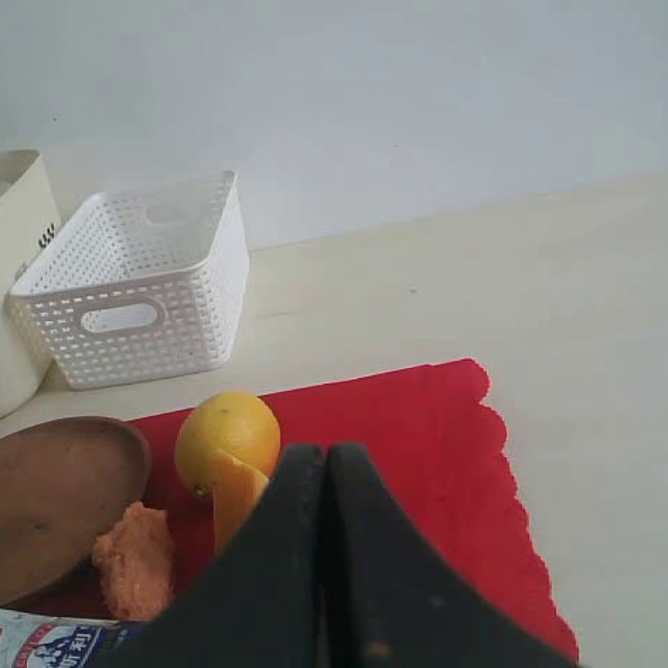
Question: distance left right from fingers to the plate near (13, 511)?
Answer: Maybe 18 cm to the left.

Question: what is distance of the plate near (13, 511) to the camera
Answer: It's about 41 cm away.

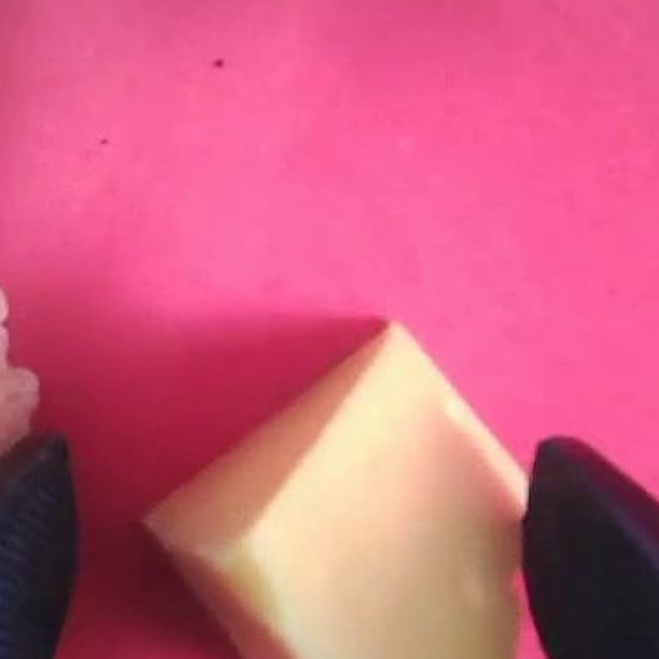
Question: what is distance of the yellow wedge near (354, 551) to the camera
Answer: It's about 10 cm away.

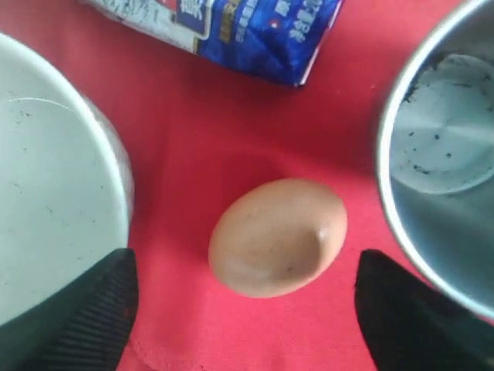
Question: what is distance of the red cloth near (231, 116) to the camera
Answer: It's about 17 cm away.

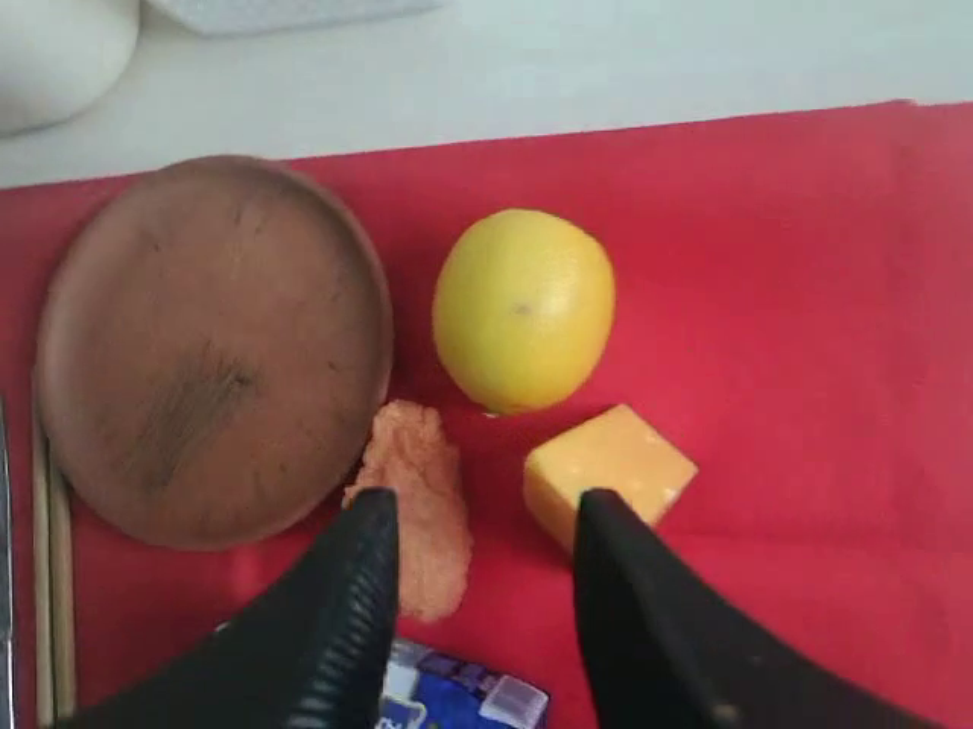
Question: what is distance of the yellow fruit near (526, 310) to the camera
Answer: It's about 21 cm away.

